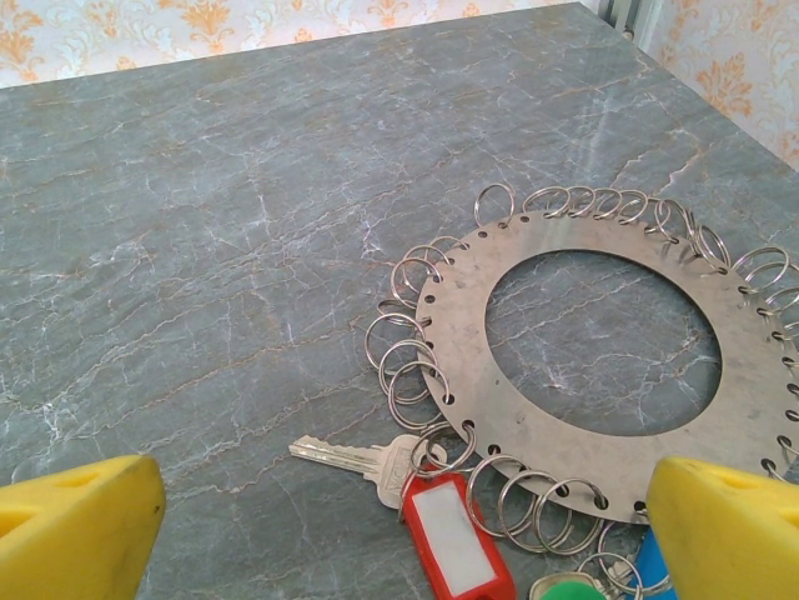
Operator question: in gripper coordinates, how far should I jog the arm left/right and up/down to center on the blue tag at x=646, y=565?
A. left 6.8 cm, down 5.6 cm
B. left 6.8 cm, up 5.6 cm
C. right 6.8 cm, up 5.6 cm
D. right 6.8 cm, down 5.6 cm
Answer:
D.
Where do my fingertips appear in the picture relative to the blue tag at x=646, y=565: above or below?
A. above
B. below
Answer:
A.
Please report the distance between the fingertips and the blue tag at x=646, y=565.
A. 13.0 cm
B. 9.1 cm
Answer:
B.
